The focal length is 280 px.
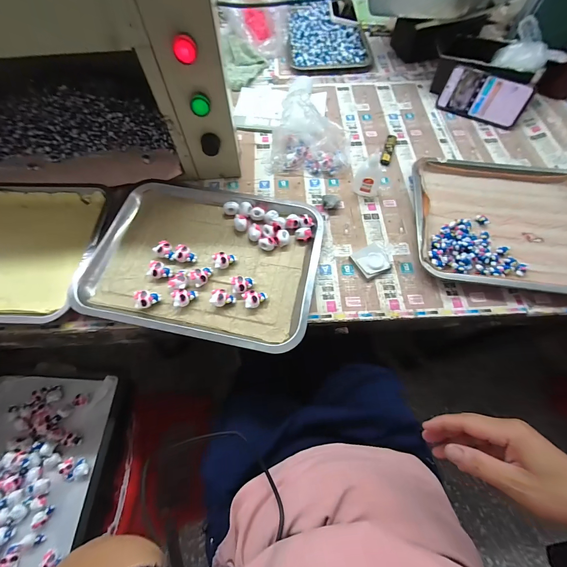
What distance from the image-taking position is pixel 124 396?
51.8cm

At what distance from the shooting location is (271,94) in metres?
0.62

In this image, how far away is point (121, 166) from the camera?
0.52 meters

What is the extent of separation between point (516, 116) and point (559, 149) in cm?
10.0

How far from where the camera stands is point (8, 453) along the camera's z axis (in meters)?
0.53

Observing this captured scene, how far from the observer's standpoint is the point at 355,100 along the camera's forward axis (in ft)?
2.04

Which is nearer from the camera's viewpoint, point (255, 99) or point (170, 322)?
point (170, 322)

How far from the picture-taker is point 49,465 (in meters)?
0.52

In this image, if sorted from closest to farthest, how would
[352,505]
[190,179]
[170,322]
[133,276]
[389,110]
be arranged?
[352,505]
[170,322]
[133,276]
[190,179]
[389,110]

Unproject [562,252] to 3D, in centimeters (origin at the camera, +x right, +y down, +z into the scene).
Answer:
(43.8, -4.9, 43.5)

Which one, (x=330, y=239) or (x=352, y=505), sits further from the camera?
(x=330, y=239)

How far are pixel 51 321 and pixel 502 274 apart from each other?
0.67m

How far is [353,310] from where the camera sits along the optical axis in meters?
0.41

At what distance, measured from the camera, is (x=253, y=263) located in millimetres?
448

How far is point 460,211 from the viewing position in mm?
501

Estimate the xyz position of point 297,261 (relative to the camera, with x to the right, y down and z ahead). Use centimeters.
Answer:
(2.2, -3.6, 44.6)

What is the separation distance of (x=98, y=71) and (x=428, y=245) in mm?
695

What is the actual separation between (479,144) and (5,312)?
871mm

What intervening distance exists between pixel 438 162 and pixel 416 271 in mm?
234

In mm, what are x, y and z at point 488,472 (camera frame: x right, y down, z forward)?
(191, 176, 258)

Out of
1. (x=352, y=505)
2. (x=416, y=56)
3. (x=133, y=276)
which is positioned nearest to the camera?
(x=352, y=505)
